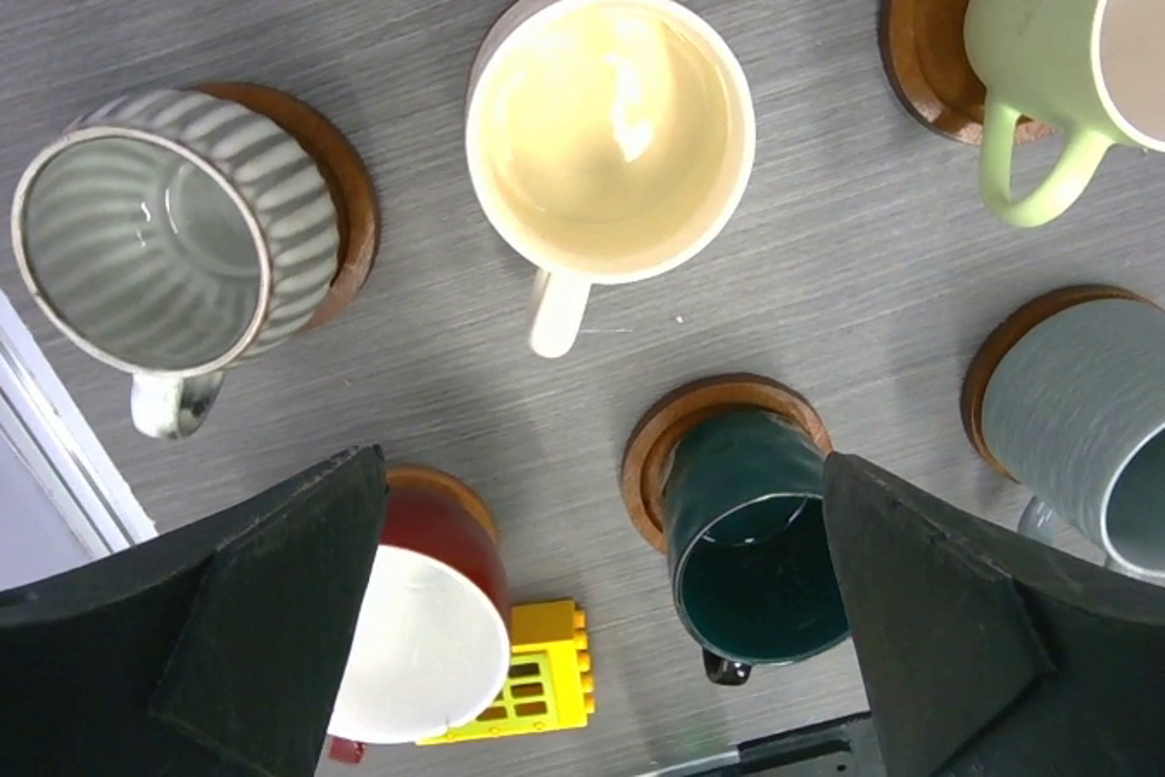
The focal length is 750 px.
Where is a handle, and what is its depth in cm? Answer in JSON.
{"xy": [561, 292], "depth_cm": 26.2}
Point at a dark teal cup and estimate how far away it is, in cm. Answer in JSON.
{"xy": [753, 586], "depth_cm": 36.3}
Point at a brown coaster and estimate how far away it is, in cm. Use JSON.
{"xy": [724, 392], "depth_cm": 36.3}
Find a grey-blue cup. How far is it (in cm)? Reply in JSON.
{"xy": [1095, 432], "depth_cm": 30.0}
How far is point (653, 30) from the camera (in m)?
0.287
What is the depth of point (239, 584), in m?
0.090
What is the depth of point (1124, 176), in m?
0.342
